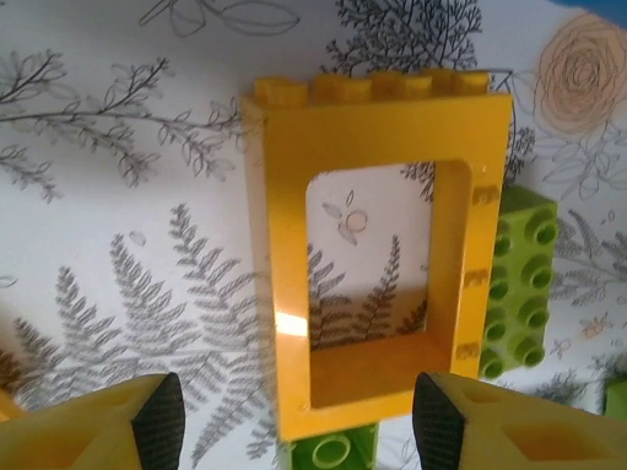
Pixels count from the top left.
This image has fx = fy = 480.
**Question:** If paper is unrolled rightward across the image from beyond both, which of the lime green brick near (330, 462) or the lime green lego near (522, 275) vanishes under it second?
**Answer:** The lime green lego.

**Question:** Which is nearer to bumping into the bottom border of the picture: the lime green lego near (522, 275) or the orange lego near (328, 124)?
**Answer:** The lime green lego.

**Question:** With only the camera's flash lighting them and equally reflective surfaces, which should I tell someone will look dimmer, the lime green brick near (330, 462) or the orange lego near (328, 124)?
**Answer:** The lime green brick.

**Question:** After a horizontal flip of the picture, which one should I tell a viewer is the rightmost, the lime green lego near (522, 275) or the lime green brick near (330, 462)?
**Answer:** The lime green brick.

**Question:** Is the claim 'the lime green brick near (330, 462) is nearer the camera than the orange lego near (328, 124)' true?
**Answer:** No.

